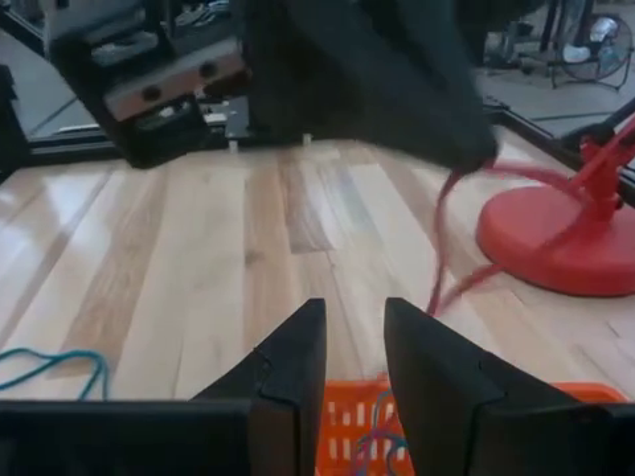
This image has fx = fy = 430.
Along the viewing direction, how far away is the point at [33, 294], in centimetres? 36 cm
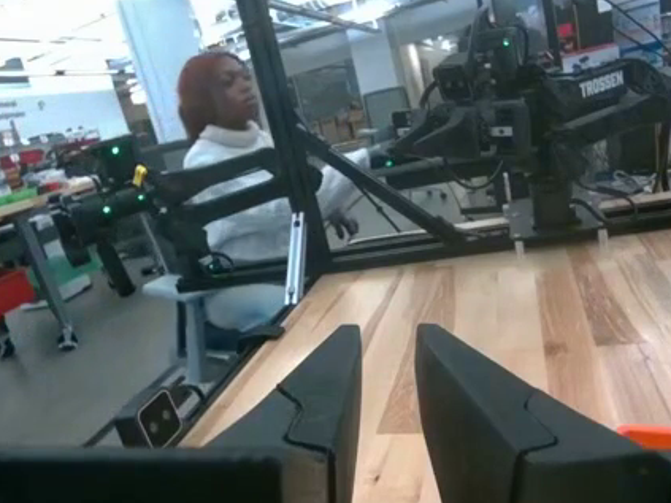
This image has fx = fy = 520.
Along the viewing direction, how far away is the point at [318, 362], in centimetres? 8 cm
